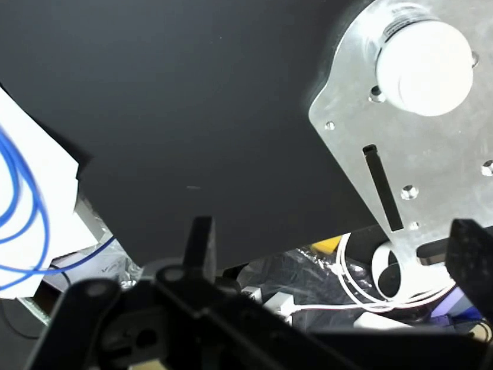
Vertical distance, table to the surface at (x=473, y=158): 2 centimeters.
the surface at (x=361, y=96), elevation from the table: 2 centimeters.
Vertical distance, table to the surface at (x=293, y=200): 0 centimeters.
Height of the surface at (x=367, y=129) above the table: 2 centimeters.
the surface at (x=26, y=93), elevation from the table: 0 centimeters.
